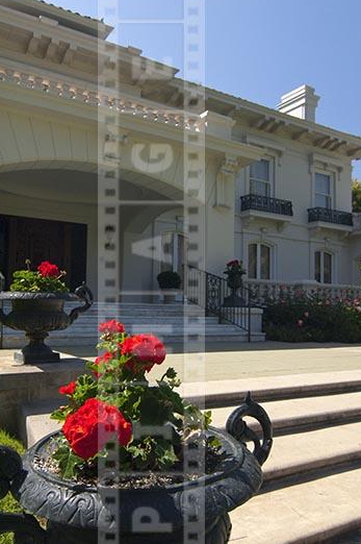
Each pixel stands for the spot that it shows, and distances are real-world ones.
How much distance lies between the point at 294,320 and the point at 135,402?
11626 mm

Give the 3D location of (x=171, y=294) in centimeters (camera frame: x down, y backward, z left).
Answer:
(72, -1375, 31)

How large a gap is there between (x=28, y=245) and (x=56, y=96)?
549 centimetres

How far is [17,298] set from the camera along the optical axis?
3.83 metres

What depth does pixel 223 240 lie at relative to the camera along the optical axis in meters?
12.8

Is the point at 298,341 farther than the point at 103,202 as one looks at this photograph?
Yes

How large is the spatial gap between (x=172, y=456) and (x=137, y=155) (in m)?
9.34

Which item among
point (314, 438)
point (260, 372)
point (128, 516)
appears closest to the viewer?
point (128, 516)

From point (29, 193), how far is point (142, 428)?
43.9 feet

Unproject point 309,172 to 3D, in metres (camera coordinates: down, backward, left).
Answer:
(-4.58, -20.78, -5.94)

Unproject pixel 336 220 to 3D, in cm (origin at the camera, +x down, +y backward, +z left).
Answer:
(-237, -2092, -724)

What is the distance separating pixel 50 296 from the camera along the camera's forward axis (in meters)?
3.86

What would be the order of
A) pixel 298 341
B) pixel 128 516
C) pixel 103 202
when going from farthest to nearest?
pixel 298 341 > pixel 103 202 > pixel 128 516

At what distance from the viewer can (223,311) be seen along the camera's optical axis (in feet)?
38.6

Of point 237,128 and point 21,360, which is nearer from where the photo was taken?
point 21,360

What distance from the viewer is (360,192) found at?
95.0 feet

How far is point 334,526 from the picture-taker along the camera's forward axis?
8.12ft

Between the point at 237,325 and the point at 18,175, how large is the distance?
7.51 meters

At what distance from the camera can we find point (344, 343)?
37.3 feet

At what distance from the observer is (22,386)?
11.4 feet

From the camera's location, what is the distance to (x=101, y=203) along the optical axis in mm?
2041

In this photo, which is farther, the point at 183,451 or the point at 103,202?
the point at 103,202

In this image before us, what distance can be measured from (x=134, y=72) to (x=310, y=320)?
995 centimetres
